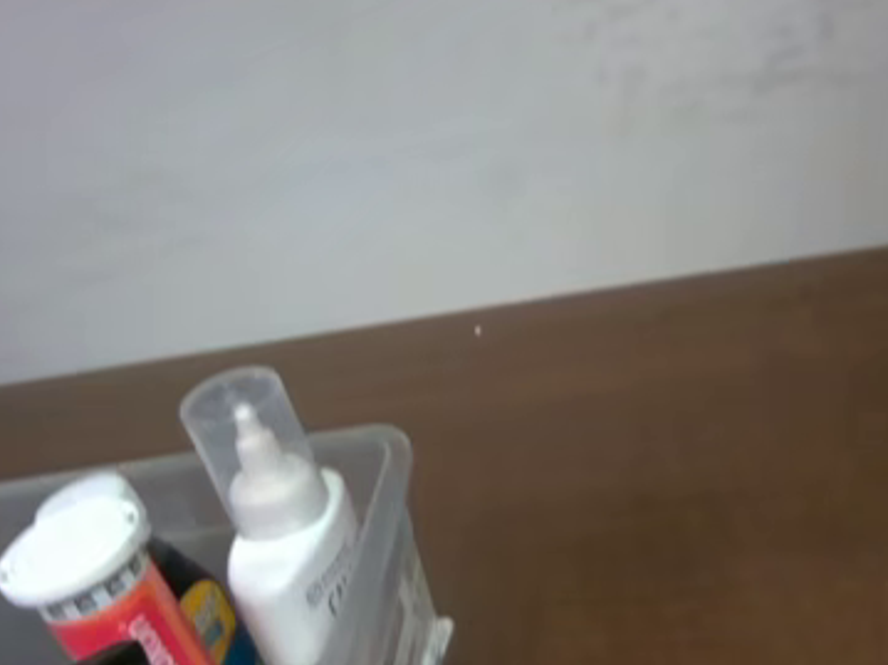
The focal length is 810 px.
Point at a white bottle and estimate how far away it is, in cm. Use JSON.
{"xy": [295, 545], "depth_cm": 24.1}
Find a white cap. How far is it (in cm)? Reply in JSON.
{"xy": [70, 552], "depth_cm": 19.6}
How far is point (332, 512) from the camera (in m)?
0.26
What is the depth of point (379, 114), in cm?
56.9
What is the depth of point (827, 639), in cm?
30.1
